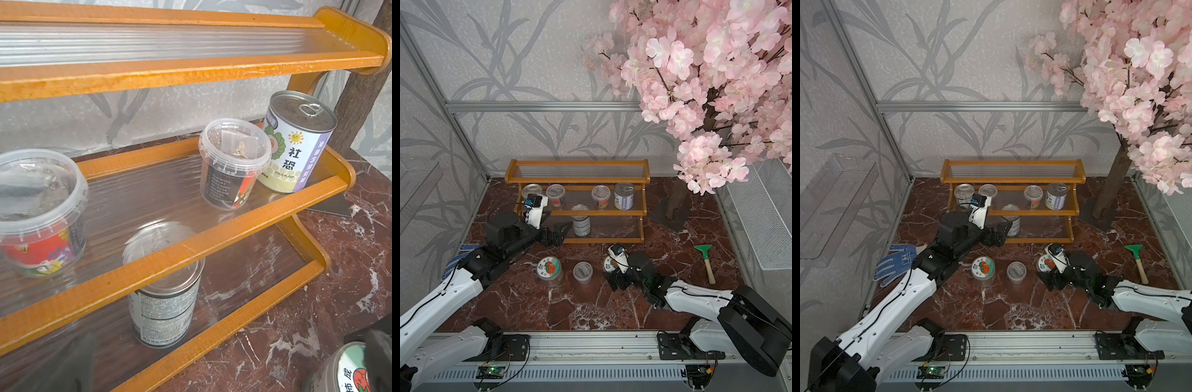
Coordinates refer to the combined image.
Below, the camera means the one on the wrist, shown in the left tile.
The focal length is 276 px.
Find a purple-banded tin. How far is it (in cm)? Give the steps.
Pixel: (297, 148)
Endpoints: (265, 185), (311, 97)
Span in the image = sqrt((311 - 265)^2 + (185 - 97)^2) = 99 px
Actual span: about 10.9 cm
Depth = focal length * actual span / span in the image = 276 * 10.9 / 99 = 30.4 cm
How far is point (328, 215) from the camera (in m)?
0.548
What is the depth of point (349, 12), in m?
0.703
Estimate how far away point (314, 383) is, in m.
0.300
